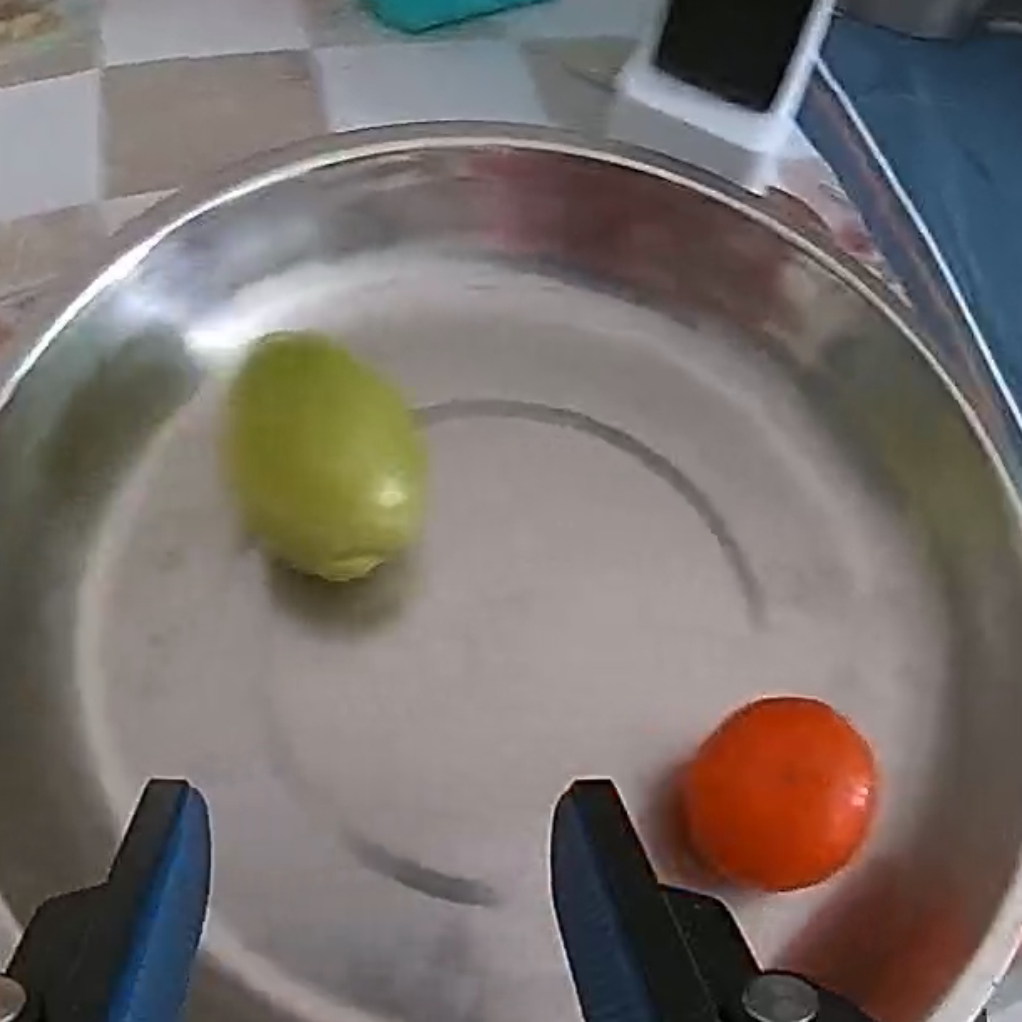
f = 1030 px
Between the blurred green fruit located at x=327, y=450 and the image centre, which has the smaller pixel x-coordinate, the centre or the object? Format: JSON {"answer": "the object"}
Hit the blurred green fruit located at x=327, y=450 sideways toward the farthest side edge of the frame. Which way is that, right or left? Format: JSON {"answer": "right"}
